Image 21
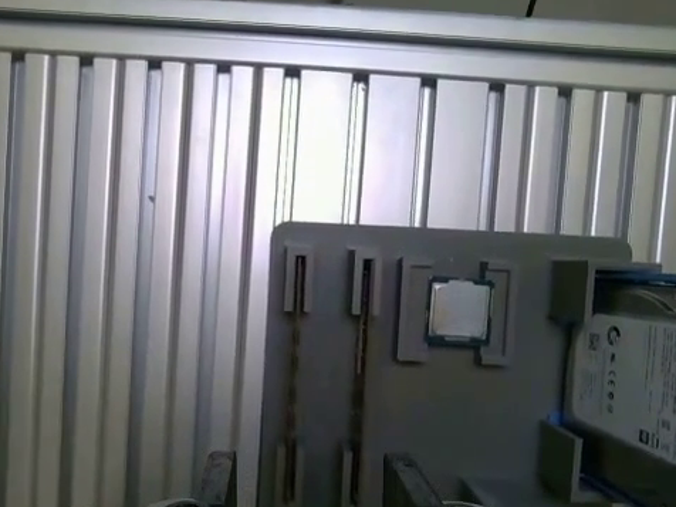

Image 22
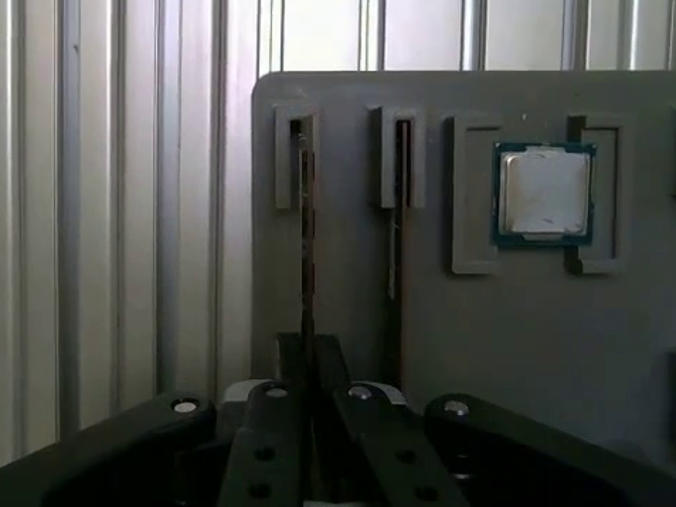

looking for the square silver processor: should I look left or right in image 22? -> right
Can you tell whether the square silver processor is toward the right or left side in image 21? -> right
